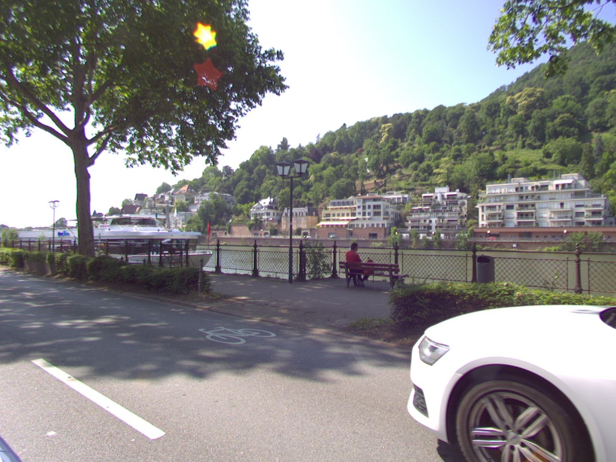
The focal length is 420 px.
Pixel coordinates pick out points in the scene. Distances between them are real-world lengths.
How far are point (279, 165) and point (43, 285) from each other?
29.3 ft

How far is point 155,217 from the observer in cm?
4580

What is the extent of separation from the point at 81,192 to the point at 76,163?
1349 millimetres

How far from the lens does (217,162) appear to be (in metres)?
24.7

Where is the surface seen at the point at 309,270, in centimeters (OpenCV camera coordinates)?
(5, 133, 1469)

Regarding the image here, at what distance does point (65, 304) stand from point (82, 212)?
11080mm

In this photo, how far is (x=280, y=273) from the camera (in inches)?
558

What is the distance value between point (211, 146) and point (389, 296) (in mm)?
17046

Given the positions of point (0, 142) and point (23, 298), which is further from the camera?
point (0, 142)

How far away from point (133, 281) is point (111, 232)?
124 feet

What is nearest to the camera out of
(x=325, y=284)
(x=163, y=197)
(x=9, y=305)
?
(x=9, y=305)

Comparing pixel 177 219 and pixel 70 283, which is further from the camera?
pixel 177 219

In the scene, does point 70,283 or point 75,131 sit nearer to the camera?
point 70,283

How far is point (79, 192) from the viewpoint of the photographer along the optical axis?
19.8 meters

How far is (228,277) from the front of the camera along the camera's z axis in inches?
628

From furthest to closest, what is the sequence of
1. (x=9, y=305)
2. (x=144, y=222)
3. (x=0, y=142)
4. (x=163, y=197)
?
(x=144, y=222) > (x=163, y=197) > (x=0, y=142) > (x=9, y=305)

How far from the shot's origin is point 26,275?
60.5 feet

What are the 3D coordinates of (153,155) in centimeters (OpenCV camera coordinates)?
(-1053, -499, 2900)

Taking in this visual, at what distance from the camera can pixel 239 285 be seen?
1333cm

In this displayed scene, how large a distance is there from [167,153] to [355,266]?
808 inches

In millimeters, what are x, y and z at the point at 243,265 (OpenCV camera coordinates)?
(-2380, 1228, 15712)

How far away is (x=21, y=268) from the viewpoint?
68.3 feet

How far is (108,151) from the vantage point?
2715cm
